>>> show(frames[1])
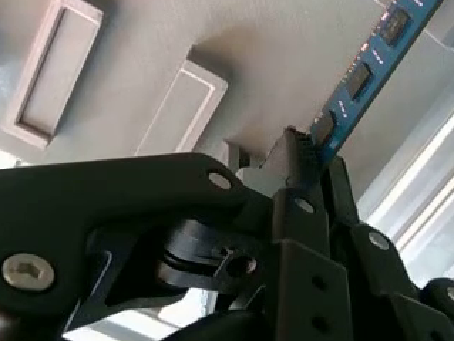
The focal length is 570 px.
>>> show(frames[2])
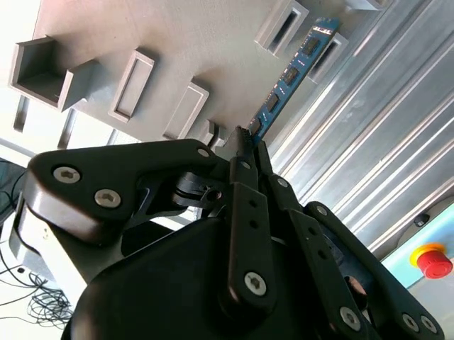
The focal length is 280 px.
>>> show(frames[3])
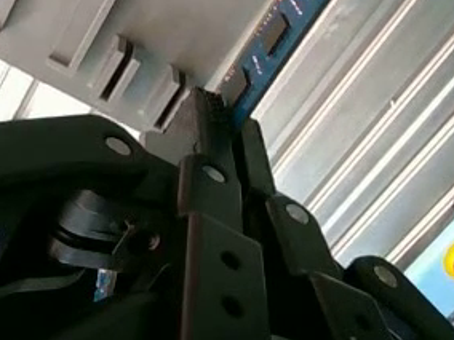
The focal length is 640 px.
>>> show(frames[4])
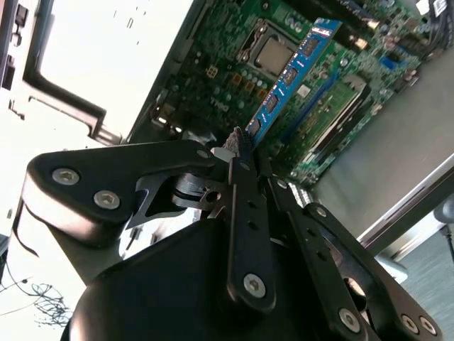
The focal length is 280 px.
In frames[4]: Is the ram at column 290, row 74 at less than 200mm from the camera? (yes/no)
Yes.
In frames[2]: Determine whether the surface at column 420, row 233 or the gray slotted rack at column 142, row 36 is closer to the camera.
The gray slotted rack at column 142, row 36.
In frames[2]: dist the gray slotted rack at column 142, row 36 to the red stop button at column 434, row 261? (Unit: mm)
Approximately 341mm.
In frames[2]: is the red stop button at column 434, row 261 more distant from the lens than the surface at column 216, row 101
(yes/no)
Yes.
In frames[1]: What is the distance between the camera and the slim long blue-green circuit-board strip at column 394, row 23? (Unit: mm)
Approximately 150mm.
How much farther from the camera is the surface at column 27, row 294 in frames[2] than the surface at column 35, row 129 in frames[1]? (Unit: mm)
1238mm.
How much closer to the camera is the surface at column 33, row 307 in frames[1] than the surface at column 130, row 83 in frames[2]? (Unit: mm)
147mm.
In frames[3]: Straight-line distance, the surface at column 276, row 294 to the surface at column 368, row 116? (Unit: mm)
Approximately 316mm.
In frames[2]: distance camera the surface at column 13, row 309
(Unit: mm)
Approximately 1486mm.
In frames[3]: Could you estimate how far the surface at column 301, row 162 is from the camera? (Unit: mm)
Approximately 426mm.
